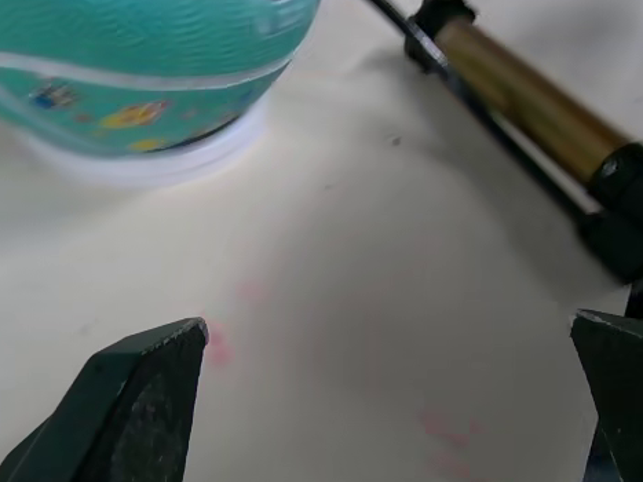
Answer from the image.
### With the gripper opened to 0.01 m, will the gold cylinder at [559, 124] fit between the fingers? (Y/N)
N

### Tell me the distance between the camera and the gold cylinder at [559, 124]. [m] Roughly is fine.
0.23 m

